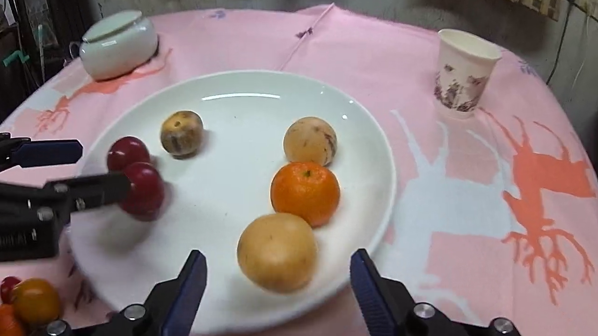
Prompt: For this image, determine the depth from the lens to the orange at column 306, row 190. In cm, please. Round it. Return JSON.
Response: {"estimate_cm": 17}

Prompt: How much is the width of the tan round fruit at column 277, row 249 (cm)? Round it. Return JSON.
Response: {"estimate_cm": 4}

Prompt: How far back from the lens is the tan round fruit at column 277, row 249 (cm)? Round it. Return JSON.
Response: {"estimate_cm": 15}

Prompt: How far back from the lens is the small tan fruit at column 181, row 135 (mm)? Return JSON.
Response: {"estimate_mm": 223}

